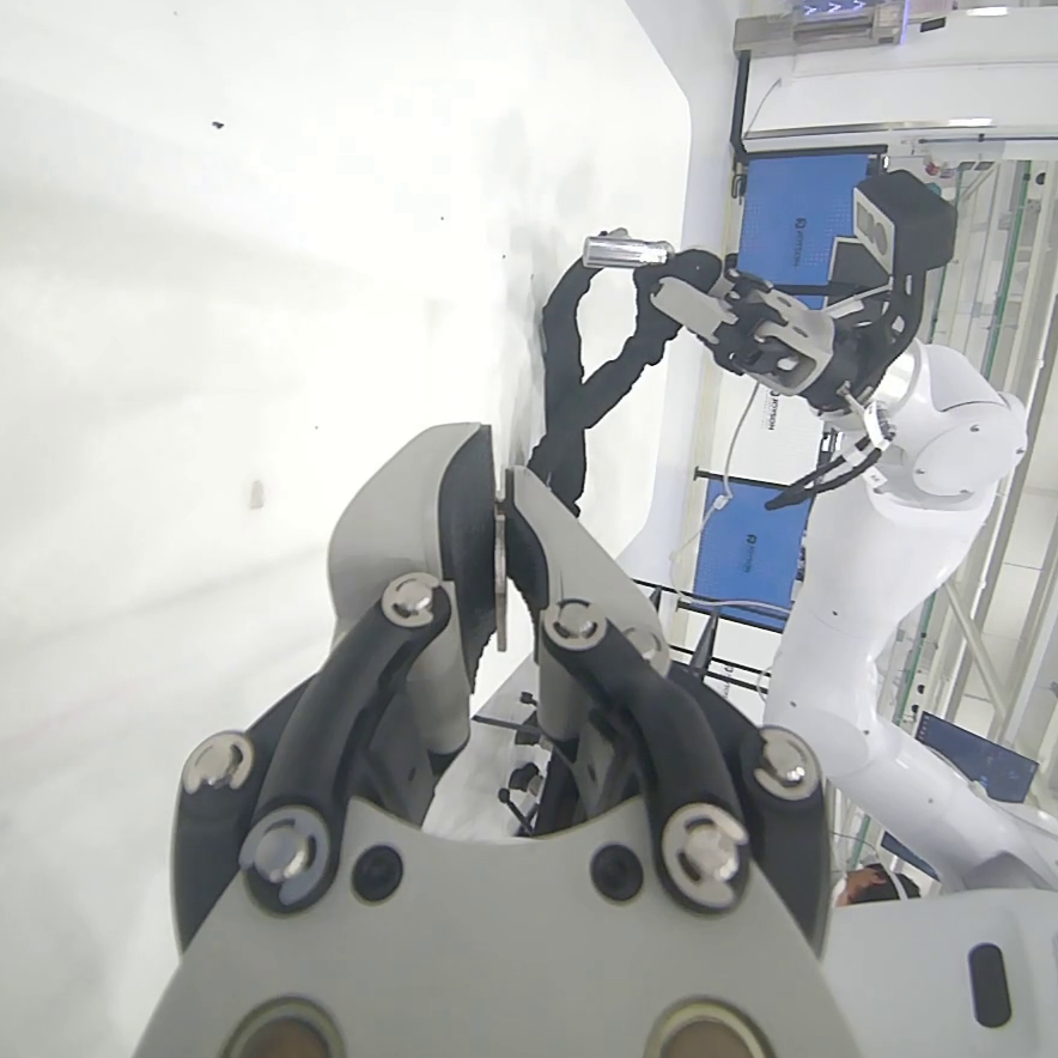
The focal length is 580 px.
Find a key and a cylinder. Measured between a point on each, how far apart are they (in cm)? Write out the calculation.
Key: pixel (499, 578), depth ≈ 12.2 cm
Cylinder: pixel (625, 249), depth ≈ 37.5 cm
Gap across the image ≈ 18.5 cm
Depth gap = 37.5 - 12.2 = 25.3 cm
Distance = sqrt(gap across the image^2 + depth gap^2) = sqrt(18.5^2 + 25.3^2) = 31.3 cm
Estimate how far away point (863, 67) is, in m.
3.27
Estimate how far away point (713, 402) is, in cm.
385.2
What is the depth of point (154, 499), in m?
0.19
